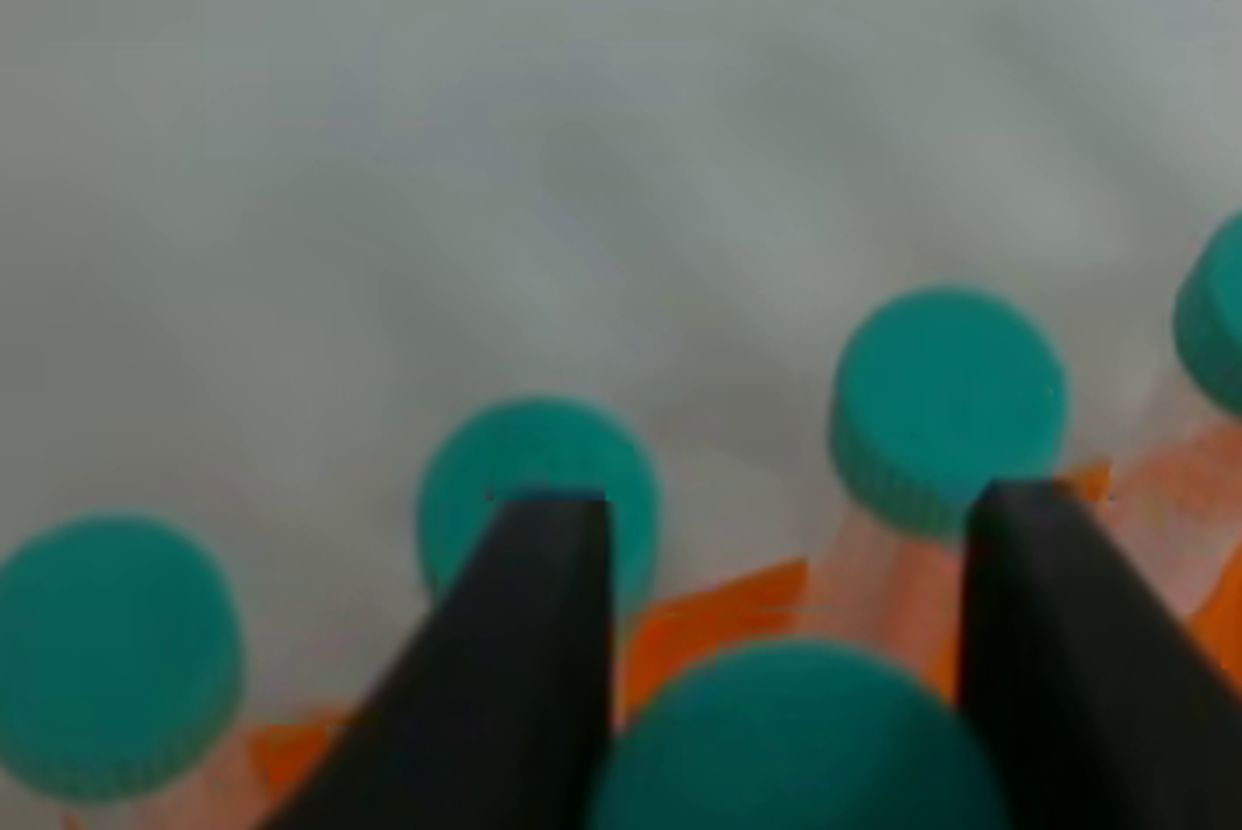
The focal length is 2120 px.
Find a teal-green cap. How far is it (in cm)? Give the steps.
Location: (799, 800)
Endpoints: (596, 794), (998, 794)
Size in the image = 998 - 596 = 402 px
Actual size ≈ 1.9 cm
Depth = focal length * actual size / size in the image = 2120 * 1.9 / 402 = 10.0 cm
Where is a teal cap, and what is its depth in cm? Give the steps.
Location: (946, 379)
Endpoints: (842, 478), (1040, 333)
Size in the image = sqrt((1040 - 842)^2 + (478 - 333)^2) = 245 px
Actual size ≈ 2.1 cm
Depth = focal length * actual size / size in the image = 2120 * 2.1 / 245 = 18.2 cm
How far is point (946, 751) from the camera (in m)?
0.10
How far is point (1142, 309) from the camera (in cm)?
30.6
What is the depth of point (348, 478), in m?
0.28
